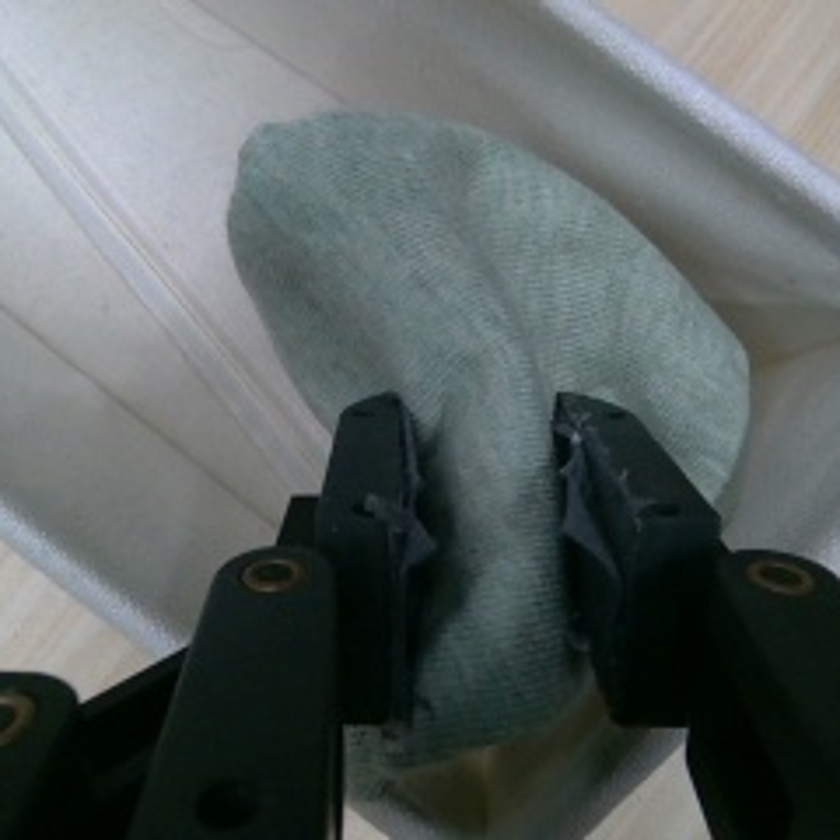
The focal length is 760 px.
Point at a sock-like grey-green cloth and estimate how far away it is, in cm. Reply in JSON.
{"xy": [456, 281], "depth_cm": 10.8}
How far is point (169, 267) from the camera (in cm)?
20.1
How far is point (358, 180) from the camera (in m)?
0.114
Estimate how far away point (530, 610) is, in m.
0.088
